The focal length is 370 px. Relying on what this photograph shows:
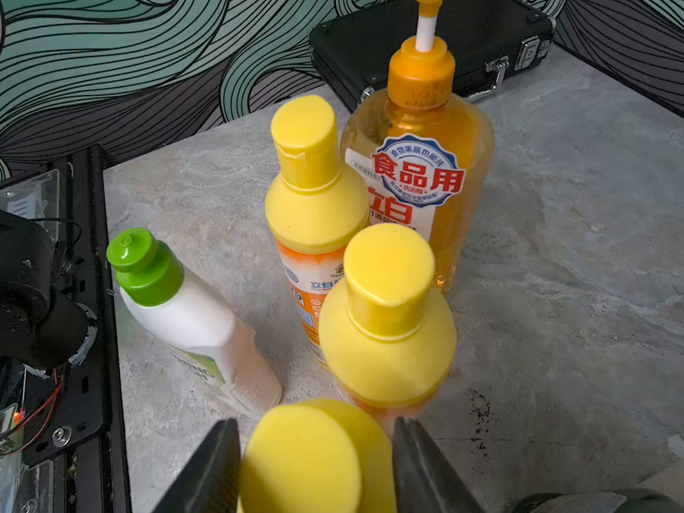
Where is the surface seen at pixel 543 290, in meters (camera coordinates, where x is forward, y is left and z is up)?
(0.372, -0.190, -0.029)

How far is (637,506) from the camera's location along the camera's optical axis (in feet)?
0.531

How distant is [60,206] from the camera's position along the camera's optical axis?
0.460m

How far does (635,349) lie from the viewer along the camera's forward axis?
340 mm

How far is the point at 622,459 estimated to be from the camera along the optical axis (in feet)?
0.972

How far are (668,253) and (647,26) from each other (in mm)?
321

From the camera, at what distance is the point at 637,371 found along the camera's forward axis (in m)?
0.329

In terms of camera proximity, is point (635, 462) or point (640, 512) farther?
point (635, 462)

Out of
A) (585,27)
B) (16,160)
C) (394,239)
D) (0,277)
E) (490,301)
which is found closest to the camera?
(394,239)

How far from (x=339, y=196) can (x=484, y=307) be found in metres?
0.249

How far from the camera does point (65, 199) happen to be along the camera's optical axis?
46.4 centimetres

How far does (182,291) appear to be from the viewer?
0.637 feet

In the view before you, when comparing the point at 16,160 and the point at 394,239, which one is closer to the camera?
the point at 394,239

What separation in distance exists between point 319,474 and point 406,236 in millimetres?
66

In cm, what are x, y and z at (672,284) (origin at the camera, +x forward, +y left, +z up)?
(36.9, -30.3, -2.3)

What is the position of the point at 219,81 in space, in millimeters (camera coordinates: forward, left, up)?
(548, 194, 258)

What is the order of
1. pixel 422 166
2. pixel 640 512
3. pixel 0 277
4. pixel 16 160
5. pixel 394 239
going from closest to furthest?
1. pixel 394 239
2. pixel 640 512
3. pixel 422 166
4. pixel 0 277
5. pixel 16 160

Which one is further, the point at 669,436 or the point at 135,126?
the point at 135,126

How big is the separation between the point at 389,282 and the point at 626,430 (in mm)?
304

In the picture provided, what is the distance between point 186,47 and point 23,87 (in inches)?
8.55

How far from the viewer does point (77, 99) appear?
474 mm

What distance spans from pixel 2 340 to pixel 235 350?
0.680 ft

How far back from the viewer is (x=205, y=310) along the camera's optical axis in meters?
0.200
